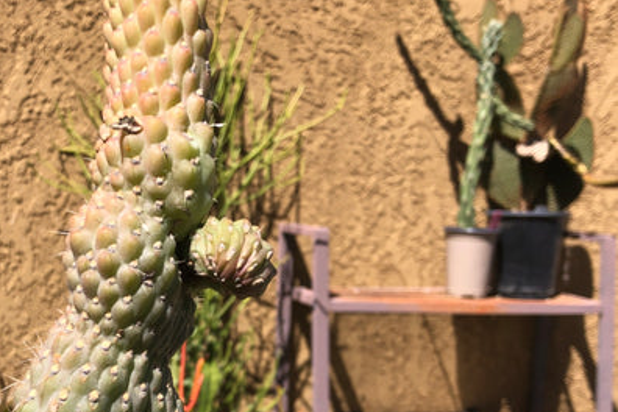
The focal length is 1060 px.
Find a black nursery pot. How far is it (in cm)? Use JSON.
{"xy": [529, 252], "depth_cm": 138.6}
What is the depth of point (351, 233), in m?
1.498
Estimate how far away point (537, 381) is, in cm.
160.6
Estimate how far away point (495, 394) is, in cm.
160.8
